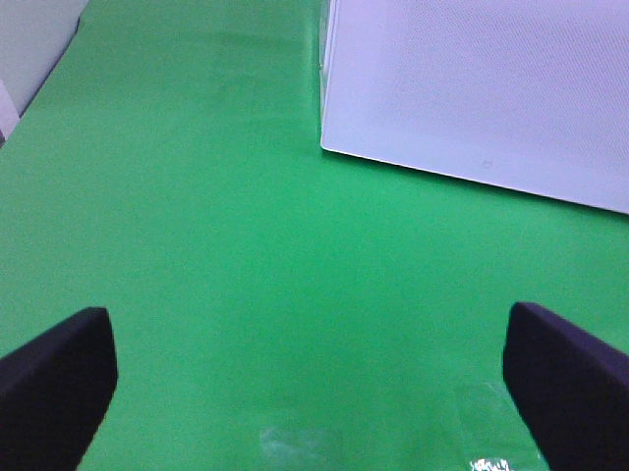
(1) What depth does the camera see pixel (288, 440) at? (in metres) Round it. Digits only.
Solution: 0.34
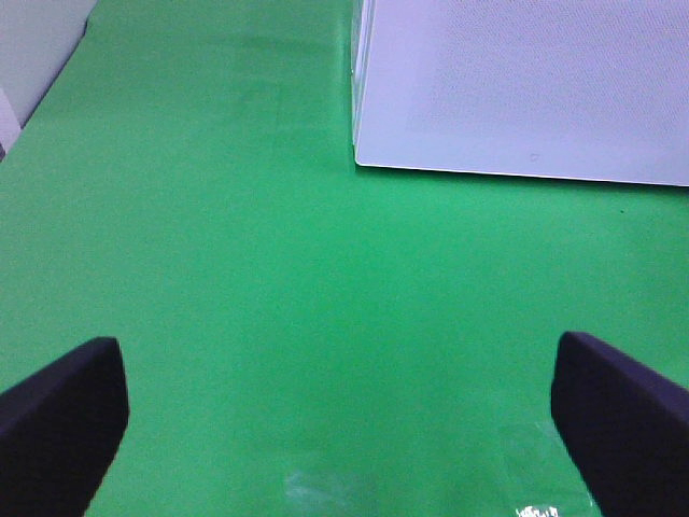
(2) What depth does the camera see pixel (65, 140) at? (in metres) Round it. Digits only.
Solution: 0.55
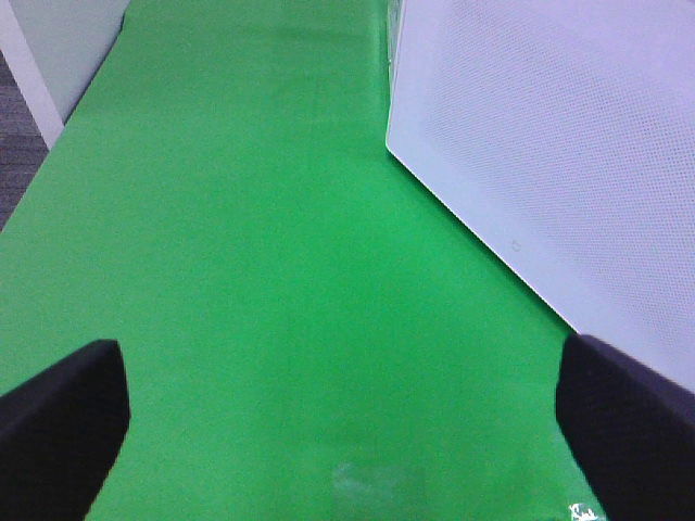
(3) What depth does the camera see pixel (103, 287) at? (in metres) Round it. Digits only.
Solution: 0.44
